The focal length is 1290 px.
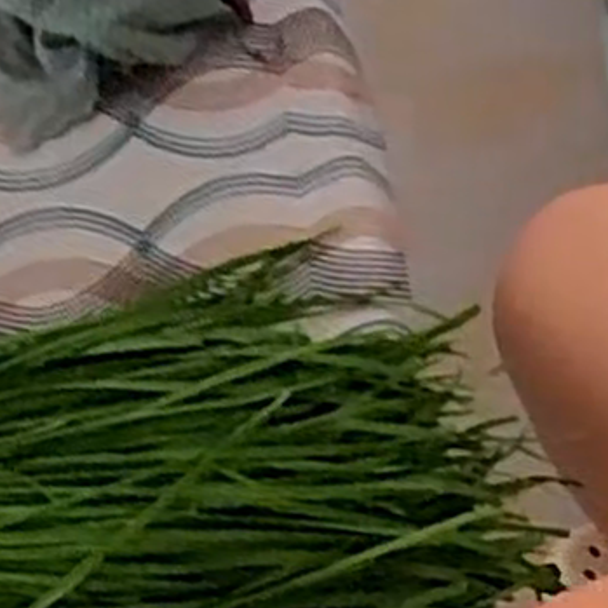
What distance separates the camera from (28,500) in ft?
1.56

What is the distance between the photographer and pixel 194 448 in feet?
1.60

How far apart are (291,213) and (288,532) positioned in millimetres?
157

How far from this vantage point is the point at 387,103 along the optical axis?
104.9 centimetres

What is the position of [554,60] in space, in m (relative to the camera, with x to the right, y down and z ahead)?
(0.196, -0.189, 1.026)

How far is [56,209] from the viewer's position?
23.06 inches

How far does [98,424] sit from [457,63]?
24.63 inches

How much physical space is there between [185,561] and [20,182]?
0.21 m

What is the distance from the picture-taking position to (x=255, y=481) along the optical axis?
47.7 centimetres

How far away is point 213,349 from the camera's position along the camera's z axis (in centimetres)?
51.8

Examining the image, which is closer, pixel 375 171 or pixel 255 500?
pixel 255 500

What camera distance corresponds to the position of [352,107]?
0.60 meters

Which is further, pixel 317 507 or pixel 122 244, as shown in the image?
pixel 122 244

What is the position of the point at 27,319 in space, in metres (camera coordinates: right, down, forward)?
(-0.116, 0.007, 0.559)

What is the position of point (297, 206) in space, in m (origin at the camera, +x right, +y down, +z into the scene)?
(-0.003, -0.042, 0.572)

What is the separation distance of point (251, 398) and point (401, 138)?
1.892 feet

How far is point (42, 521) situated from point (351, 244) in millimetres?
176

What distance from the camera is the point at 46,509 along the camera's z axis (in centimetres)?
47.2

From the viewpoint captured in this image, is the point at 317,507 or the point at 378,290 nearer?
the point at 317,507

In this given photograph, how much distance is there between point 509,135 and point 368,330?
0.53 m

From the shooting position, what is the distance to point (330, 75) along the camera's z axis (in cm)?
60.0
